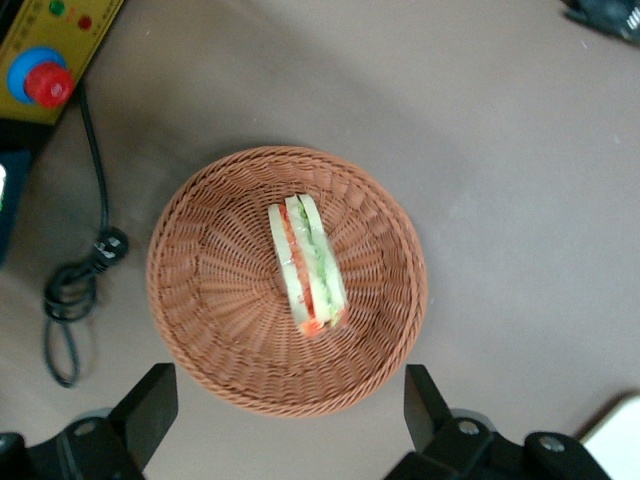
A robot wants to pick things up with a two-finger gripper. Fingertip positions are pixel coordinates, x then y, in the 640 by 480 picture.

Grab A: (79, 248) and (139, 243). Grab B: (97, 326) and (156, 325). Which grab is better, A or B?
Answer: A

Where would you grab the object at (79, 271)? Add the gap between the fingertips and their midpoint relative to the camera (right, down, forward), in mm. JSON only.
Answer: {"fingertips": [[62, 260], [92, 325]], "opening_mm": 88, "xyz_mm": [-304, 60, 478]}

